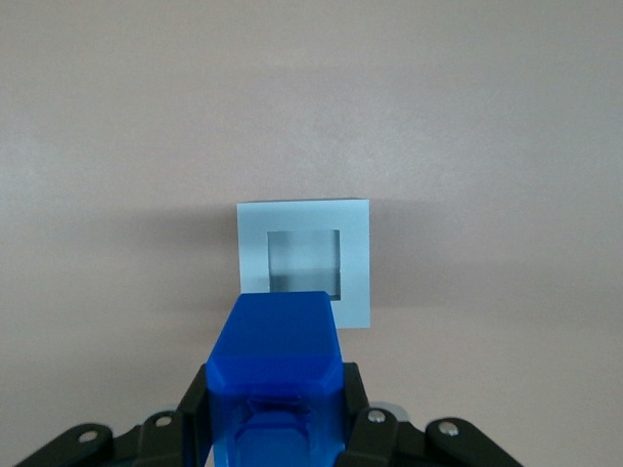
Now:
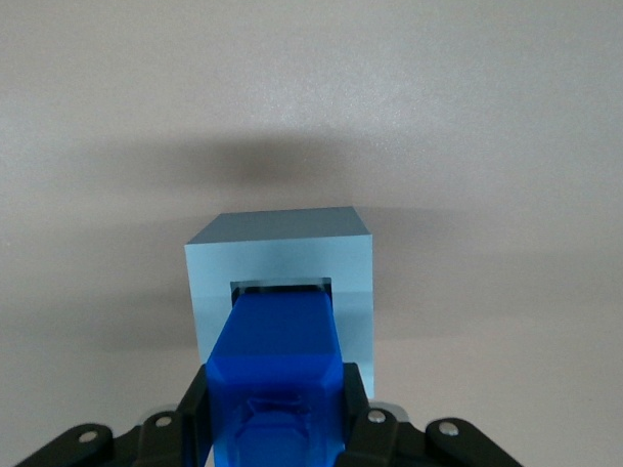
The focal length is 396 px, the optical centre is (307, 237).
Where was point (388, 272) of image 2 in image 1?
[382, 251]
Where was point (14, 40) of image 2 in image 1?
[114, 70]
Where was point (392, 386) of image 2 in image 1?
[386, 349]
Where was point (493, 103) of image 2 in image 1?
[460, 123]
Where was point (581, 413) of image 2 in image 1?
[544, 378]
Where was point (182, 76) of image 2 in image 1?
[232, 97]
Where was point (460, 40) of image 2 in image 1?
[434, 78]
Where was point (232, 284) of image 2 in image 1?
[268, 235]
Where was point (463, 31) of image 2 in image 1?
[436, 72]
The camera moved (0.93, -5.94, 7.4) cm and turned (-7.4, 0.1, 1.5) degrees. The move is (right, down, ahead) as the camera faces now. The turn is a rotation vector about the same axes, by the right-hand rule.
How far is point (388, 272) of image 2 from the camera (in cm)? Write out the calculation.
Match in image 1: (382, 251)
Lens distortion: small
With the camera's turn undone = (382, 251) rotated by (7.4, -0.1, -1.5) degrees = (381, 198)
Disparity in y = 198 - 272 = -74 px
Pixels from centre = 198 - 237 = -39 px
Depth = (focal length * move down - pixels from centre * move ahead) / disparity = (396 * (-5.94) - (-39) * 7.4) / (-74) = (-2352.24 - (-288.6)) / (-74) = -2063.64 / (-74) = 27.9 cm
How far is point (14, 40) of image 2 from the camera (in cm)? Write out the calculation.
Match in image 1: (114, 70)
Lens distortion: small
With the camera's turn undone = (114, 70) rotated by (7.4, -0.1, -1.5) degrees = (95, 11)
Disparity in x = 95 - 14 = 81 px
Pixels from centre = 95 - 307 = -212 px
Depth = (focal length * move right - pixels from centre * move ahead) / disparity = (396 * 0.93 - (-212) * 7.4) / 81 = (368.28 - (-1568.8)) / 81 = 1937.08 / 81 = 23.9 cm
